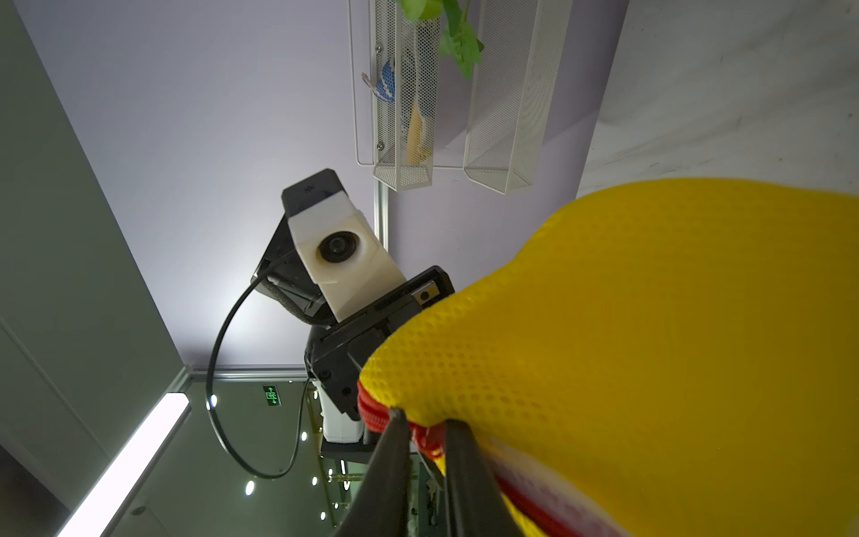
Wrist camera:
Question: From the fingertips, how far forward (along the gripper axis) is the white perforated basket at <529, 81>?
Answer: 0.396 m

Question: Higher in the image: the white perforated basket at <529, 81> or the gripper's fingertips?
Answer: the white perforated basket at <529, 81>

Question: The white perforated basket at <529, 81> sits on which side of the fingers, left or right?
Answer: right

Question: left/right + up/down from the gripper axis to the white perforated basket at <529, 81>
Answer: 0.136 m to the right / 0.110 m up

